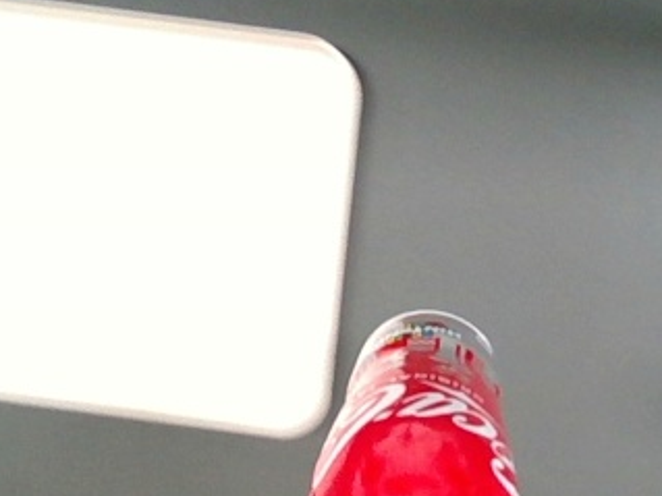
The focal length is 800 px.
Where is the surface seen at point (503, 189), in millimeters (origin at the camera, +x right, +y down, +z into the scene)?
(113, -38, 522)

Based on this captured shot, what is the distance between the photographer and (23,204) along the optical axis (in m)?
0.564

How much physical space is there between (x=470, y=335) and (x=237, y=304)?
32.6 cm

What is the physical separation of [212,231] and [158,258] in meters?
0.041

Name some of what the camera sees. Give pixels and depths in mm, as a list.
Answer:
- bottle (414, 472): 152 mm

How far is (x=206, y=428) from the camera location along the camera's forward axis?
559mm

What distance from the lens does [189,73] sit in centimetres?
54.3

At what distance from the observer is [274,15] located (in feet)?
1.755

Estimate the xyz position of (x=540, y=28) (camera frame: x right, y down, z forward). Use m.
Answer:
(0.134, -0.140, 0.512)

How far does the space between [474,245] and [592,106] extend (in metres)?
0.117

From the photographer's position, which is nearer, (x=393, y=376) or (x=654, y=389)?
(x=393, y=376)

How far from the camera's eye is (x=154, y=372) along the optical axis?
22.08 inches

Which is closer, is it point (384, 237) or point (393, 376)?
point (393, 376)

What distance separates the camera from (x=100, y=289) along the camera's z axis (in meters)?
0.561

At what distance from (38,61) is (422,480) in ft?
1.579

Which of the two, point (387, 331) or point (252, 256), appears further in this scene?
point (252, 256)

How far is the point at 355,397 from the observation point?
0.195 meters

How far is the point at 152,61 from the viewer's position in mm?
546
